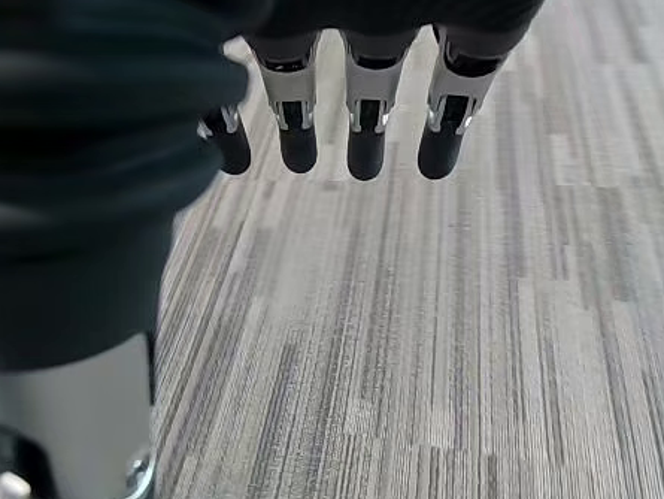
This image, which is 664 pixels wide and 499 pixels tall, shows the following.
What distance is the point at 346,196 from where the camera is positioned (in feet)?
2.565

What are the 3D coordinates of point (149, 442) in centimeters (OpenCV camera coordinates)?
(-2.7, 2.9, 6.8)

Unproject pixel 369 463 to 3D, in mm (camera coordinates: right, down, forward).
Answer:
(44, 255, 545)

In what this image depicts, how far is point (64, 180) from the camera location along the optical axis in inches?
1.86

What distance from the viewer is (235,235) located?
0.764 metres

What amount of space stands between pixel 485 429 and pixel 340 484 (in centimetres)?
18.4

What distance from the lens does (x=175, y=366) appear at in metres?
0.643

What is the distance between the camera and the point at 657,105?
80.5 cm

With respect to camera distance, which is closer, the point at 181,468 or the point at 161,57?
the point at 161,57

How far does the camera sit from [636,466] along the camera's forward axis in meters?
0.513

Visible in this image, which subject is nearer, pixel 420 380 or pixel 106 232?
pixel 106 232

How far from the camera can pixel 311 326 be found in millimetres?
656

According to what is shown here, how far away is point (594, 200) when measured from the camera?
2.358 ft

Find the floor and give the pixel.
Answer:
(502, 390)

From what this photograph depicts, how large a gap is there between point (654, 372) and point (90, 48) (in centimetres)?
68.9

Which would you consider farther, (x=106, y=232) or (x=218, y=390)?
(x=218, y=390)

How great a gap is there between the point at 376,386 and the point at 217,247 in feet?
1.114

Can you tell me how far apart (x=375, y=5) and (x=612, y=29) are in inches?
42.25
